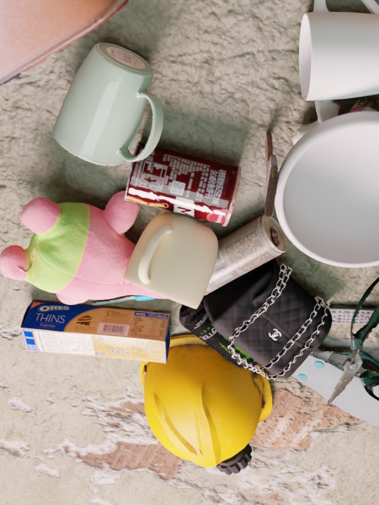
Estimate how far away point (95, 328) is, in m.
0.902
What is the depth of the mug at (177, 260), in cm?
76.1
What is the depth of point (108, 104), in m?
0.619
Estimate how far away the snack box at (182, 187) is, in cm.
73.6
